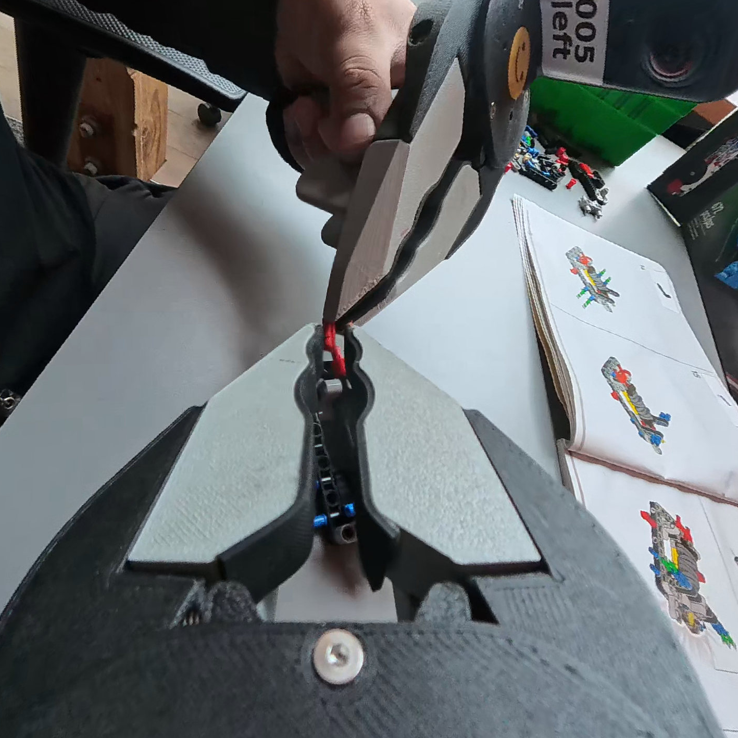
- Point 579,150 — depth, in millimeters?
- about 538 mm
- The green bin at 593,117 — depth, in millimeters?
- about 522 mm
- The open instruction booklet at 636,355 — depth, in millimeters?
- about 364 mm
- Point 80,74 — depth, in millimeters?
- about 351 mm
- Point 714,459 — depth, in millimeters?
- about 322 mm
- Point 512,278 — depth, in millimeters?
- about 351 mm
